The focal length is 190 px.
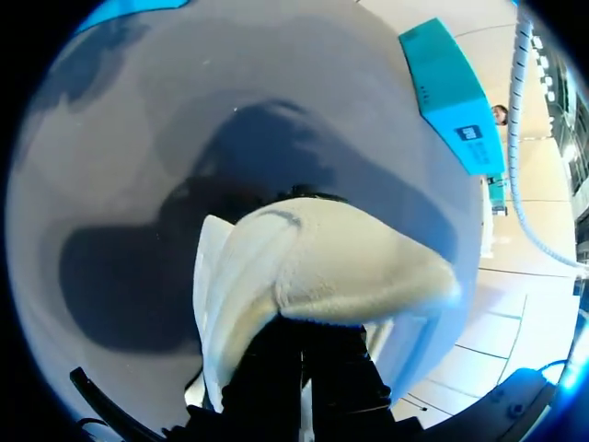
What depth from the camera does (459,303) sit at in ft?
1.447

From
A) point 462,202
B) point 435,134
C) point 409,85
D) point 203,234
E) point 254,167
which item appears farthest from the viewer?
point 462,202

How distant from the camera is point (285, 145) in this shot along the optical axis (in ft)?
0.470

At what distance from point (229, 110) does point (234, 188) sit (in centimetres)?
6.2

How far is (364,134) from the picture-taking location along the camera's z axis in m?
0.187

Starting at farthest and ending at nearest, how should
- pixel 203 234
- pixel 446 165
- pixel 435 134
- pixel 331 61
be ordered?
pixel 446 165 → pixel 435 134 → pixel 331 61 → pixel 203 234

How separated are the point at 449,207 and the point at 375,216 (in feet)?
0.839

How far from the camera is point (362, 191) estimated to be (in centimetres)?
18.5

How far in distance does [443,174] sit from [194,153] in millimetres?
399

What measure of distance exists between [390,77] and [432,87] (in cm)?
9.6

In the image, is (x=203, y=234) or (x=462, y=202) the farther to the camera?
(x=462, y=202)

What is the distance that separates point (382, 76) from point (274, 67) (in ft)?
0.600

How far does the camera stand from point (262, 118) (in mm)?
132

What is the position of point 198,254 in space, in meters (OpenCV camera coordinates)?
(-0.070, 0.018, 0.110)

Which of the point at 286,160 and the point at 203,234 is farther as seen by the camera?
the point at 286,160

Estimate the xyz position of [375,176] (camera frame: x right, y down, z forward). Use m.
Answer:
(0.072, -0.054, 0.195)

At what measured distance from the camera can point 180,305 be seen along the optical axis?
4.17 inches

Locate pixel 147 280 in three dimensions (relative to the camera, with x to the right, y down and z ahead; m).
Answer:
(-0.108, 0.036, 0.094)

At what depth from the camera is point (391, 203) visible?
211 mm

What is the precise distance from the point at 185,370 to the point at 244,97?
0.227 metres

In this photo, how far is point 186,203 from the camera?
0.109m

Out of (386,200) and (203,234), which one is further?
(386,200)

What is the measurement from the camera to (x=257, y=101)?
0.423ft
